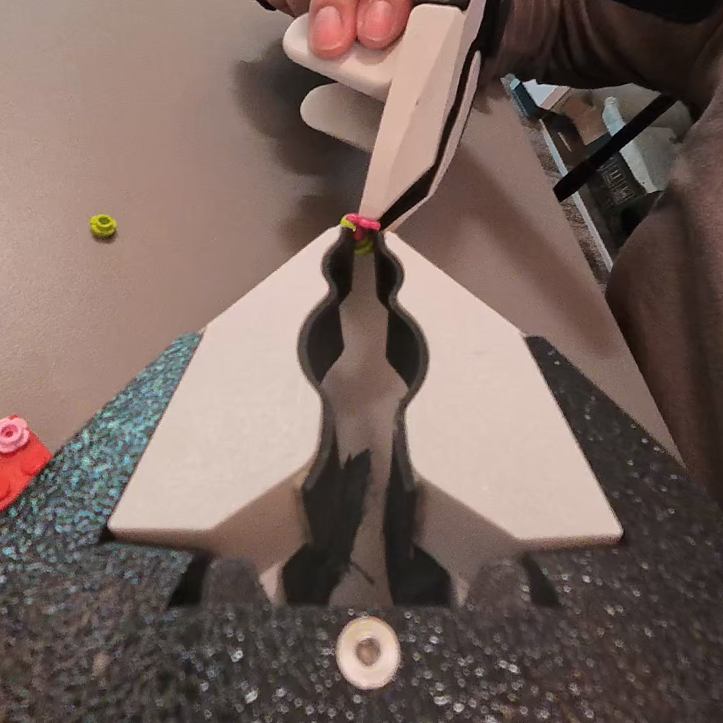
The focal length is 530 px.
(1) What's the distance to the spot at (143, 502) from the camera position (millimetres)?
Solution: The depth is 70mm.
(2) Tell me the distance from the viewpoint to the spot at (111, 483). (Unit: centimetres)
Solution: I'd say 7.2cm.
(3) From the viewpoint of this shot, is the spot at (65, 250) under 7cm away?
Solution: Nope
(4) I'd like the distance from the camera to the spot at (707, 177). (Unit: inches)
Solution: 11.4in from the camera.
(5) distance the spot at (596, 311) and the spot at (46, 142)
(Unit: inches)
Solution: Straight line: 10.4in.
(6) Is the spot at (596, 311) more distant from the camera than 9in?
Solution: Yep
